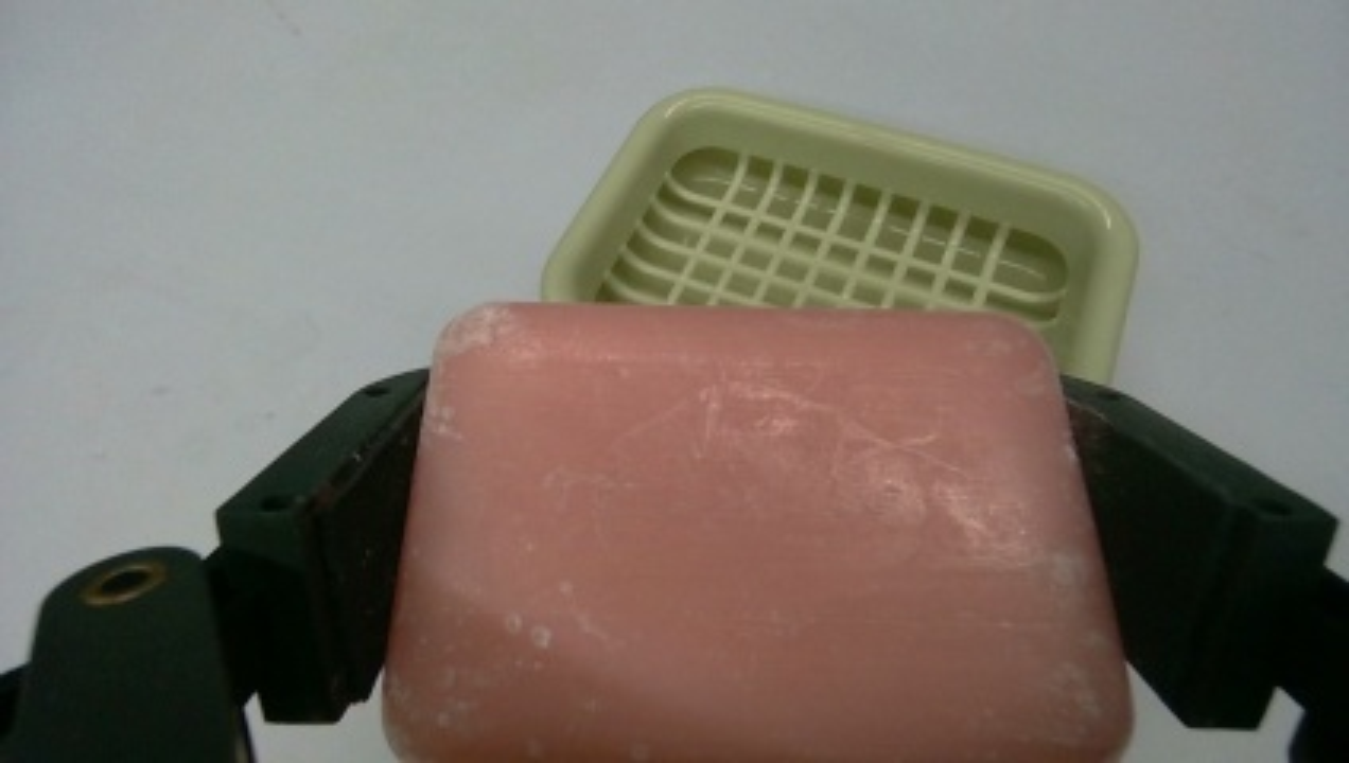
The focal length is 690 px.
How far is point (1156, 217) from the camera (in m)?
0.19
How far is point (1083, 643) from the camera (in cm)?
6.4
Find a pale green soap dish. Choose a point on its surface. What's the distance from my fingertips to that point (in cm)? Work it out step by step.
Where the fingertips would meet: at (728, 421), depth ≈ 11.2 cm
Pale green soap dish: at (765, 205), depth ≈ 18.3 cm
Ahead = object depth − fingertip depth = 18.3 − 11.2 = 7.1 cm
Right of the fingertips ≈ 1.5 cm
Down from the fingertips ≈ -5.3 cm
Total distance = √(ahead² + right² + down²) = √(7.1² + 1.5² + (-5.3)²) = 9.0 cm
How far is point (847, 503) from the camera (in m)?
0.07
